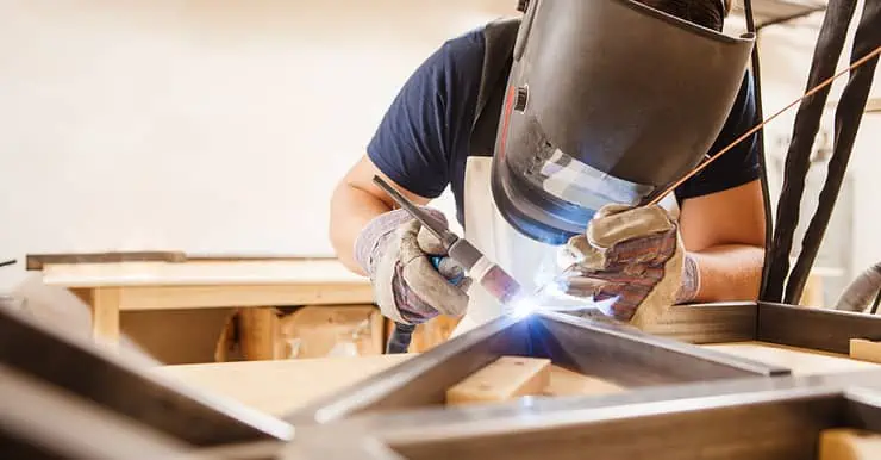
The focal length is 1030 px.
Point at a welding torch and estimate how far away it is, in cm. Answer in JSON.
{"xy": [457, 254], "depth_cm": 135.6}
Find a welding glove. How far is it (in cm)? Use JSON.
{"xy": [630, 263], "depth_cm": 131.4}
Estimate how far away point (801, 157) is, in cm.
140.3
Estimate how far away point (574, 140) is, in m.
1.245
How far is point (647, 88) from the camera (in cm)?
117.4
